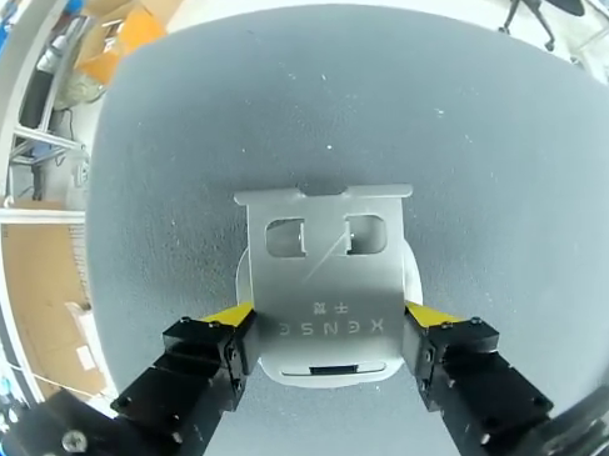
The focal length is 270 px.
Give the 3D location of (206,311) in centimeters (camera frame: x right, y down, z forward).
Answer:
(-6.0, 5.1, 14.6)

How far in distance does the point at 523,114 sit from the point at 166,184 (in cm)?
24.4

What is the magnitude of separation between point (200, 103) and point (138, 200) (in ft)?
0.247

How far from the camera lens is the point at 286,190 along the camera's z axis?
105 mm

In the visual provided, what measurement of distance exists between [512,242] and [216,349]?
168 mm

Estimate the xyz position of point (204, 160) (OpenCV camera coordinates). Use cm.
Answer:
(-5.9, -3.9, 14.3)

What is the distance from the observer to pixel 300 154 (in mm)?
138

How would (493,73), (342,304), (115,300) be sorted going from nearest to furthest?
(342,304)
(493,73)
(115,300)

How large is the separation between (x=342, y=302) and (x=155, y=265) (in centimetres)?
12.1

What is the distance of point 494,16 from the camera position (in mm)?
764

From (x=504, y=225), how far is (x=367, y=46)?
0.467ft

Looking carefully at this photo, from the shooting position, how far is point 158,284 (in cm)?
15.0

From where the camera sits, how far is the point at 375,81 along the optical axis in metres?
0.133

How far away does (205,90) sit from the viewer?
0.470ft

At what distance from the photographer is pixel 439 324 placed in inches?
3.15

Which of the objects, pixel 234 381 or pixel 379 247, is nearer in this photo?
pixel 234 381

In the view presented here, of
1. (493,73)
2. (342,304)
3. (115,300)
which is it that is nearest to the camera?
(342,304)

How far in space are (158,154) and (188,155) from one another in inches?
0.98

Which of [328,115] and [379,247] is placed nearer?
[379,247]

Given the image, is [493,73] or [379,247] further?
[493,73]

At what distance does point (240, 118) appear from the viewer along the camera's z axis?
141mm

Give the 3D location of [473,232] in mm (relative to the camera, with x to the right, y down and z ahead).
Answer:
(97, 4, 130)

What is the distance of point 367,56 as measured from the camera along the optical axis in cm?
13.3
